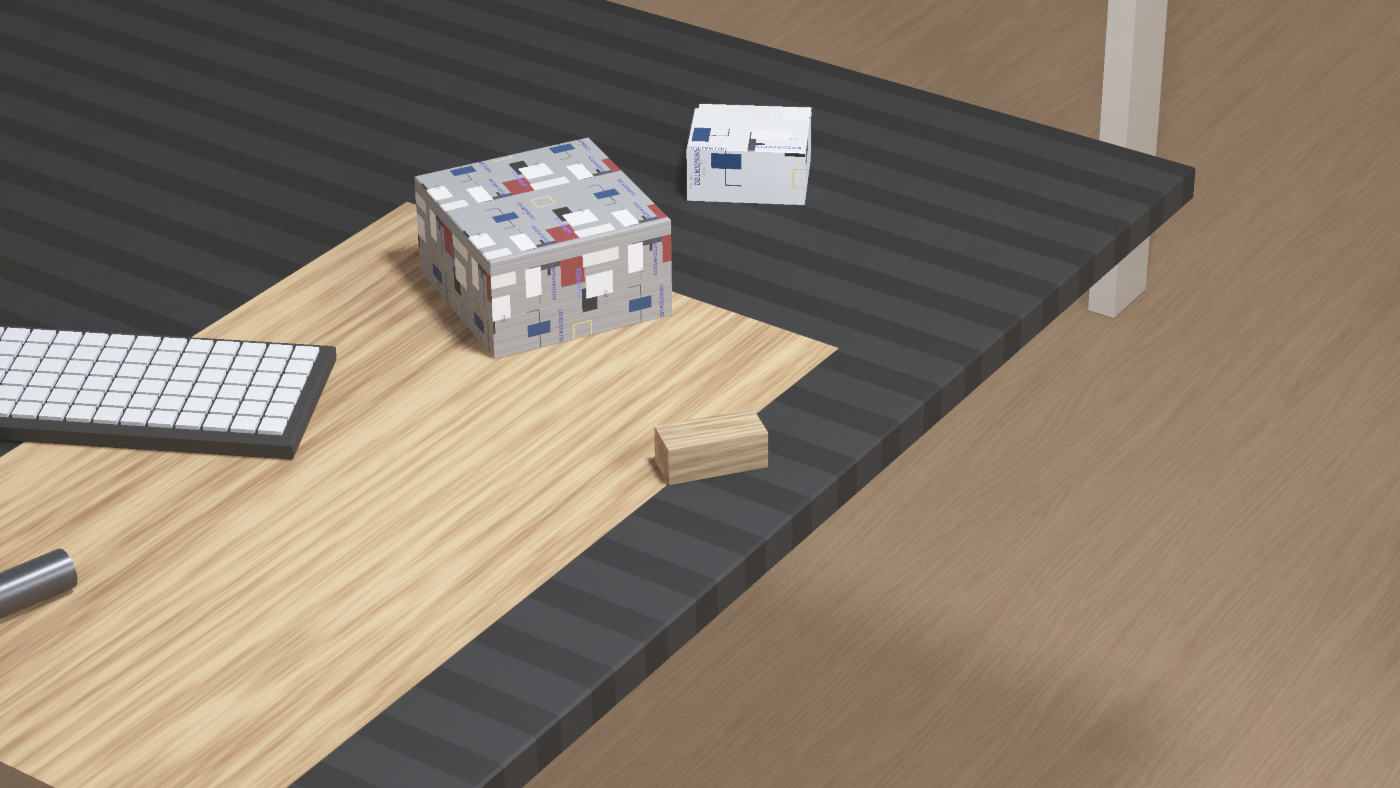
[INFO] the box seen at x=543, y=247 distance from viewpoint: 7.4 ft
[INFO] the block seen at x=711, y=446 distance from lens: 7.0 ft
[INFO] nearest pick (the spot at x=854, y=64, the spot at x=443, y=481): the spot at x=443, y=481
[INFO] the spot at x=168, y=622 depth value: 6.6 ft
